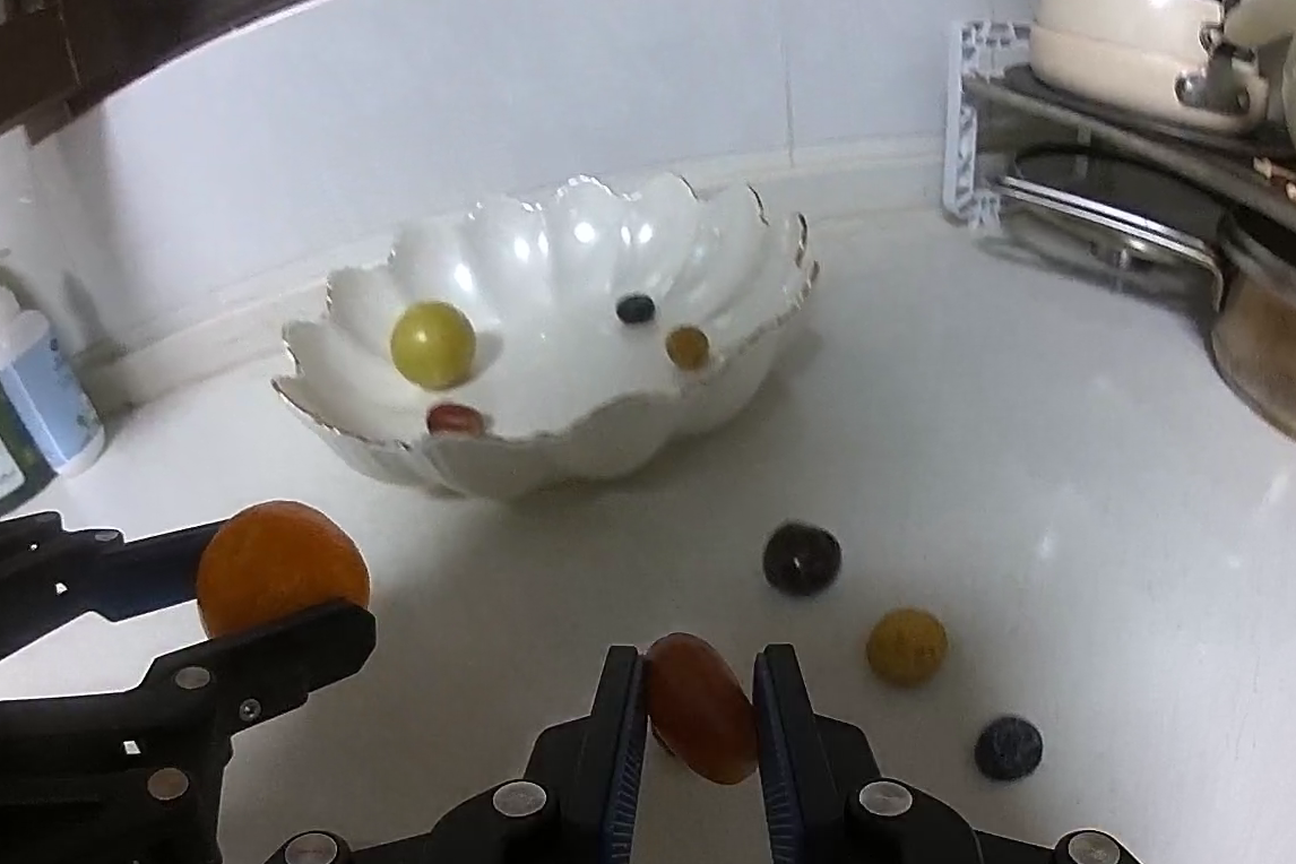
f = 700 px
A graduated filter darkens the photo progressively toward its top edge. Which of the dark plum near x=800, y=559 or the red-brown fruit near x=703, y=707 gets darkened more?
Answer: the dark plum
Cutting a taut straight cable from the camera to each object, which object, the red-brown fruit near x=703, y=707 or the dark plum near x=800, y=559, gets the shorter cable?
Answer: the red-brown fruit
